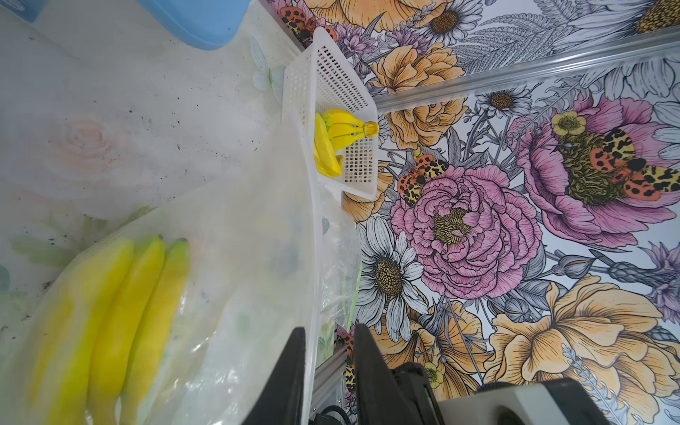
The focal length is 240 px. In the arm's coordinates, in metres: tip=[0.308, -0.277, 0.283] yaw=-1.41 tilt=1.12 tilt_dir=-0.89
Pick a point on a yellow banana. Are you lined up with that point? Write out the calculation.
Yellow banana: pixel (90, 281)
Spot straight below the gripper: (100, 267)
Offset right in the image ≈ -0.007 m
Offset up in the image ≈ -0.010 m
Image right, in the arm's axes = (cos(yaw), sin(yaw)) = (cos(-1.41), sin(-1.41)) = (0.160, -0.987)
Image up, in the arm's axes = (-sin(yaw), cos(yaw)) = (0.987, 0.160)
Move = offset right * image right + offset up * image up = -0.007 * (0.160, -0.987) + (-0.010) * (0.987, 0.160) = (-0.011, 0.005) m
New position = tip + move = (0.308, -0.277) + (-0.011, 0.005) = (0.297, -0.272) m
Distance to move = sqrt((-0.011)^2 + 0.005^2) = 0.012 m
Lined up (within 0.02 m)? 0.012 < 0.02, so yes
